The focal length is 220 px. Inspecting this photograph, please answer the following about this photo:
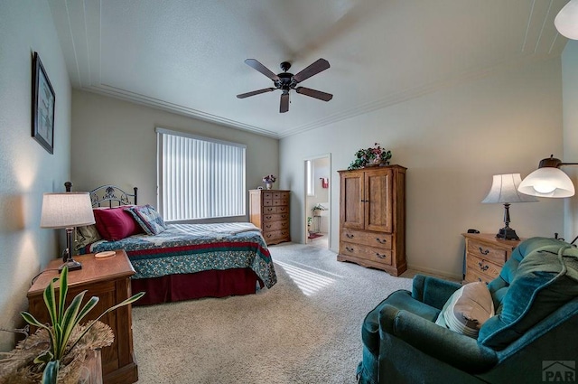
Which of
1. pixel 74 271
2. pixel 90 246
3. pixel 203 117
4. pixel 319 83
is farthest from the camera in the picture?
pixel 203 117

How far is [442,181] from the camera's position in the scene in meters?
3.27

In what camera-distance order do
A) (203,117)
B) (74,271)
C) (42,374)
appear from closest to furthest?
1. (42,374)
2. (74,271)
3. (203,117)

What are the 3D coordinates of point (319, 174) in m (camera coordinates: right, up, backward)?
(1.08, 0.61, -7.71)

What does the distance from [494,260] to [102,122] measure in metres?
5.56

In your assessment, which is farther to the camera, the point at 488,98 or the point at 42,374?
the point at 488,98

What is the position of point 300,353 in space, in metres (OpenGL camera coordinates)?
(0.09, -1.30, -1.74)

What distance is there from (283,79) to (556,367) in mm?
2956

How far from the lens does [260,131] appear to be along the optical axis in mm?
5473

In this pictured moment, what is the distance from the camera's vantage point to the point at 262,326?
2.09 m

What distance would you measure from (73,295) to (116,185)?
9.03 ft

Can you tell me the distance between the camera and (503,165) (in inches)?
110

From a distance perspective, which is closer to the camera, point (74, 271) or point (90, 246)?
point (74, 271)

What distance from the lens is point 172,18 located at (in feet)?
6.58

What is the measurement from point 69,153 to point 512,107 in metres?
5.96

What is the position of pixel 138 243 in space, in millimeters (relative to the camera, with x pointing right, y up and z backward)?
(-1685, -577, -2424)

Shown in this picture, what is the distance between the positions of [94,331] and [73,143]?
11.4ft

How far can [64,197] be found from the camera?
58.2 inches

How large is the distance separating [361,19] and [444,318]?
8.03 ft

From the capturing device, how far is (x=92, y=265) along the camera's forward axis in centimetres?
165

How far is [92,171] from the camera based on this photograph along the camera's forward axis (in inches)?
131

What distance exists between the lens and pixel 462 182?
10.2 feet

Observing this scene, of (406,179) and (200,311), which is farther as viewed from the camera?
(406,179)
